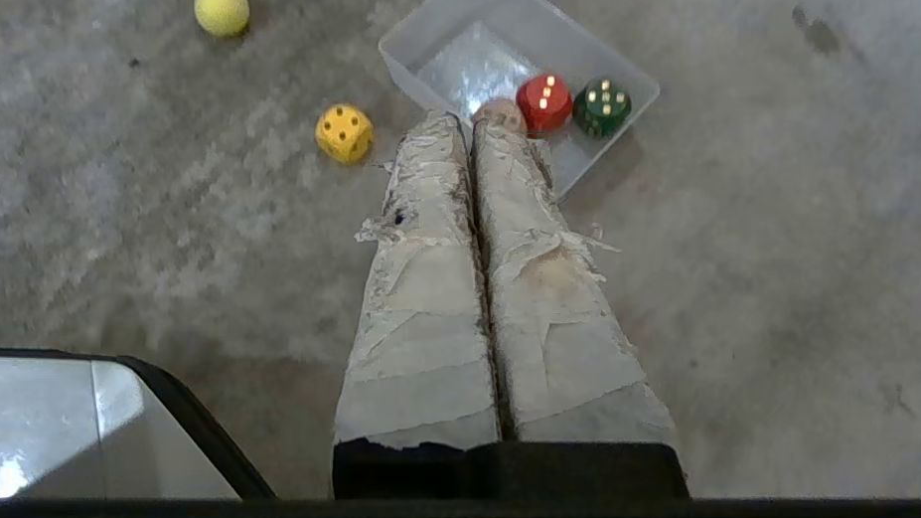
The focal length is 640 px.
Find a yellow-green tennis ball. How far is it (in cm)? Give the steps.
Location: (222, 6)
Opposite edges: (194, 8), (248, 8)
Apparent size = 248 − 194 = 54 px
True size ≈ 6.6 cm
Depth = focal length × true size / apparent size = 640 × 6.6 / 54 = 78.2 cm
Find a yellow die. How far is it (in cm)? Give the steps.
Location: (345, 130)
Opposite edges: (319, 120), (370, 146)
Apparent size = √((370 − 319)² + (146 − 120)²) = 57 px
True size ≈ 6.4 cm
Depth = focal length × true size / apparent size = 640 × 6.4 / 57 = 71.9 cm
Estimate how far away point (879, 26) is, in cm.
78.9
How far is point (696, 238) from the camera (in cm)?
69.6
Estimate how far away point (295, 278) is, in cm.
70.0
